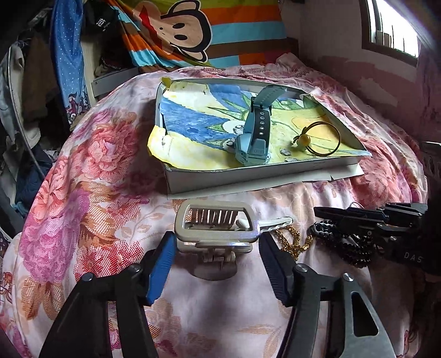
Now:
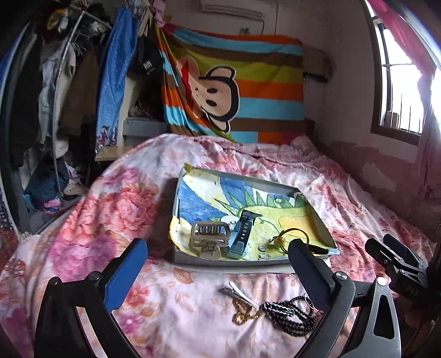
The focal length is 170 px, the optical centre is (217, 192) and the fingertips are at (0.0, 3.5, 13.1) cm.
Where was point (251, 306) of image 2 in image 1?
[298, 231]
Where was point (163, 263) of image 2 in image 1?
[157, 198]
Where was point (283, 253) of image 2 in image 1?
[313, 156]
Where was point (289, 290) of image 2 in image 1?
[333, 202]
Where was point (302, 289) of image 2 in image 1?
[345, 201]
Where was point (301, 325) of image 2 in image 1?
[361, 249]
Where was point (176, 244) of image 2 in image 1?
[166, 159]
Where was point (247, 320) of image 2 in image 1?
[297, 254]
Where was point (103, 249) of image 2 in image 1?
[75, 208]
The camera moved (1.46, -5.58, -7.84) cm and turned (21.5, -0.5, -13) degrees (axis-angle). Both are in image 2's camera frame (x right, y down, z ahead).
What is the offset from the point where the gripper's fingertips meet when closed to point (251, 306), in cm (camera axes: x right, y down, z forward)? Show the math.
Match in image 1: (298, 231)
Lens distortion: significant, but it mostly cancels in the depth
With the camera's turn undone = (298, 231) rotated by (-21.5, 0.5, 13) degrees = (295, 332)
Shift in x = 295 - 251 = 44 px
Pixels from centre = 295 - 217 = 78 px
Depth = (focal length · move right - pixels from centre · move ahead) / shift = (170 · 1.46 - 78 · (-7.84)) / 44 = (248.2 - (-611.52)) / 44 = 859.72 / 44 = 19.5 cm
Right of the camera ≈ 4.8 cm
Down from the camera ≈ 15.9 cm
From the fingertips = (right, down, depth) - fingertips = (4.8, 15.9, 19.5) - (0.0, 3.5, 13.1) = (4.8, 12.4, 6.4) cm
If I closed now, would that point be between the fingertips? no
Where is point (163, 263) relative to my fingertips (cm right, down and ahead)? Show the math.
Match in image 1: (157, 198)
Lens distortion: too large to triangulate
Depth by eye ≈ 23.0 cm
Right of the camera ≈ -8.1 cm
Down from the camera ≈ 10.8 cm
From the fingertips = (right, down, depth) - fingertips = (-8.1, 10.8, 23.0) - (0.0, 3.5, 13.1) = (-8.1, 7.3, 9.9) cm
If I closed now, would that point be between the fingertips? no
